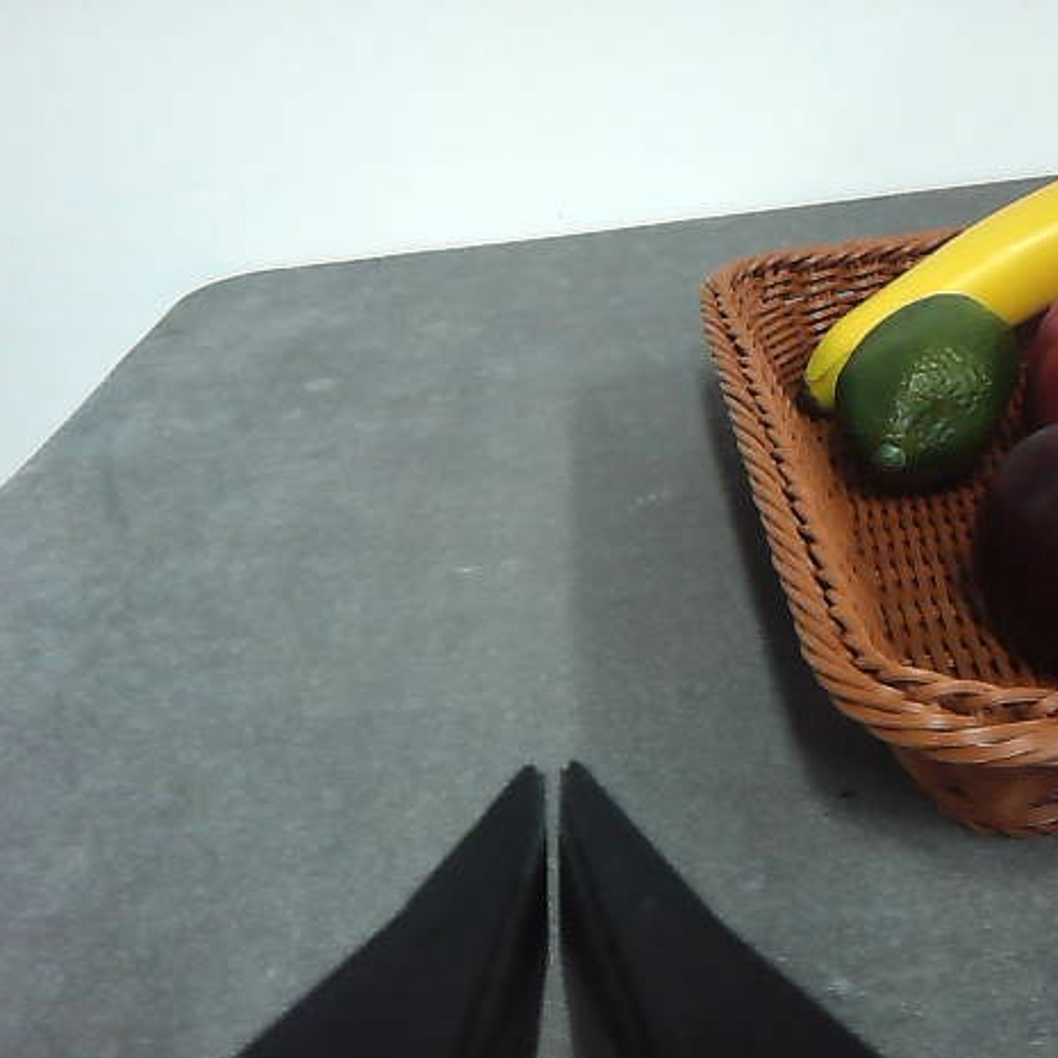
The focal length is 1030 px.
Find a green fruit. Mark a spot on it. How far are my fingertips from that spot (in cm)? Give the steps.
Where the fingertips would meet: at (562, 795), depth ≈ 12.3 cm
Green fruit: at (924, 392), depth ≈ 33.5 cm
Forward = object depth − fingertip depth = 33.5 − 12.3 = 21.2 cm
Right of the fingertips ≈ 11.9 cm
Down from the fingertips ≈ -8.0 cm
Distance = √(forward² + right² + down²) = √(21.2² + 11.9² + (-8.0)²) = 25.6 cm
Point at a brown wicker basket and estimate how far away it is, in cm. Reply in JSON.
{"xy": [1020, 751], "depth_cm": 20.0}
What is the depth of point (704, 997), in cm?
7.5
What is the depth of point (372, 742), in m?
0.306
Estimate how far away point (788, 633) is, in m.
0.323
